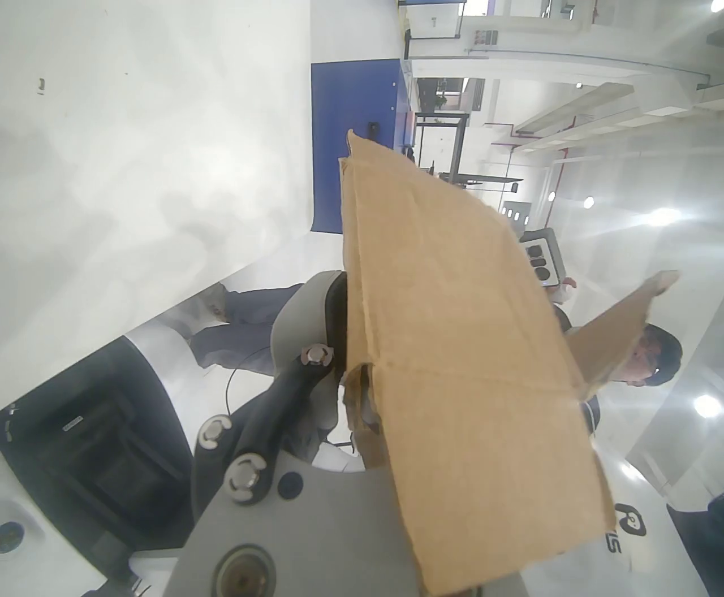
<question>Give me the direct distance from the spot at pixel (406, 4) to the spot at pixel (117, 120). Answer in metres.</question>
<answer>6.013 m</answer>
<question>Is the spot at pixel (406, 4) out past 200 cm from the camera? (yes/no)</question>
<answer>yes</answer>
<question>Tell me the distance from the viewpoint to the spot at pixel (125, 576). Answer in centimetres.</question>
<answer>54.5 cm</answer>
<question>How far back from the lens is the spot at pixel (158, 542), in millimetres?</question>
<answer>612 mm</answer>
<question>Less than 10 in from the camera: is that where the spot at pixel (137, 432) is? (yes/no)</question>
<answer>no</answer>
